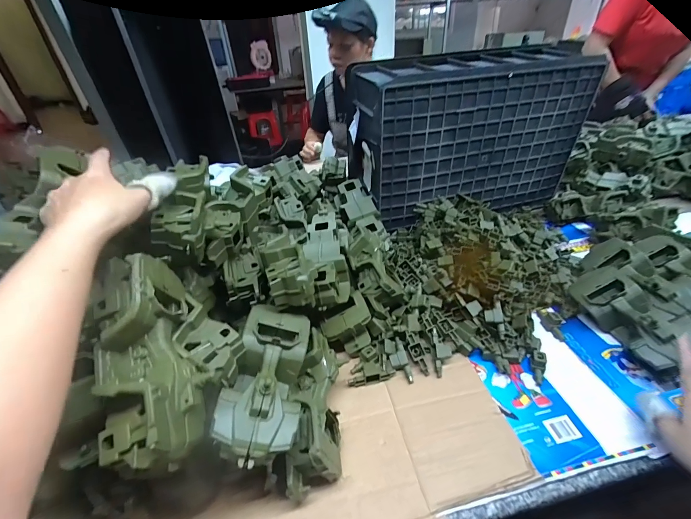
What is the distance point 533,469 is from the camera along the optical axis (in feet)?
1.174

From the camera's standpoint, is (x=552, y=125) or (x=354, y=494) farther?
(x=552, y=125)

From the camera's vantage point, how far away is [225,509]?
34.1 centimetres

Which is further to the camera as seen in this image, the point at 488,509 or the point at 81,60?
the point at 81,60

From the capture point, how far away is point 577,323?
1.758 ft

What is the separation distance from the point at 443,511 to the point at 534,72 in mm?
728

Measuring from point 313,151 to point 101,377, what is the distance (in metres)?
1.089

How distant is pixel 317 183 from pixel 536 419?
638mm

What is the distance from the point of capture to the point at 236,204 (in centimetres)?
46.1

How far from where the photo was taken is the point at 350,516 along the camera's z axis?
0.335m

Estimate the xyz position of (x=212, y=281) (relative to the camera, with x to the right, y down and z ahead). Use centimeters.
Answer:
(-19.4, 3.3, 46.5)

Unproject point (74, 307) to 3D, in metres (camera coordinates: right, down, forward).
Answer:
(-0.193, 0.034, 0.228)

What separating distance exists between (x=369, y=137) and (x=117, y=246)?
1.523 feet

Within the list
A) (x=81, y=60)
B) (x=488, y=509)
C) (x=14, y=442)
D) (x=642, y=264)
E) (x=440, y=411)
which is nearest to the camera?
(x=14, y=442)

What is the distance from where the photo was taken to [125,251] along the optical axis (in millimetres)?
390

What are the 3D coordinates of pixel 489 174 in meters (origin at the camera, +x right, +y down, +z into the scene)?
(0.328, -0.194, 0.728)

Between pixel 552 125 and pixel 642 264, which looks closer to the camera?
pixel 642 264

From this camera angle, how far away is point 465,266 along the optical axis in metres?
0.533

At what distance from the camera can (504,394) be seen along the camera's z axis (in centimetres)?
44.1

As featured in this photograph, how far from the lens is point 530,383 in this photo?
44.9 centimetres

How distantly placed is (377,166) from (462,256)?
0.251 meters

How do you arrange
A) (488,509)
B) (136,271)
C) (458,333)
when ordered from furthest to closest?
(458,333) → (488,509) → (136,271)

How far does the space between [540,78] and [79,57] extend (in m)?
0.954
